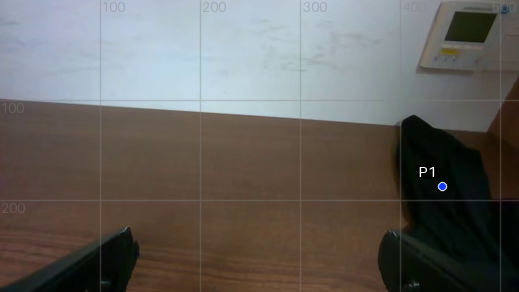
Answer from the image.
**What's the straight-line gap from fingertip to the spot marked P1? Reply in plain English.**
It measures 15.8 inches.

